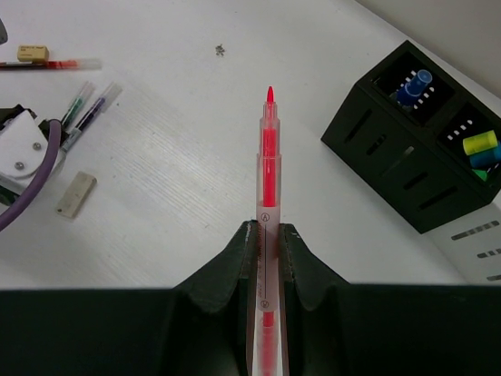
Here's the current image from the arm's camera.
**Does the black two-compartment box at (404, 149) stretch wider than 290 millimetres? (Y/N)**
N

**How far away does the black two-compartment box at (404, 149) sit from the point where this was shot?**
about 399 millimetres

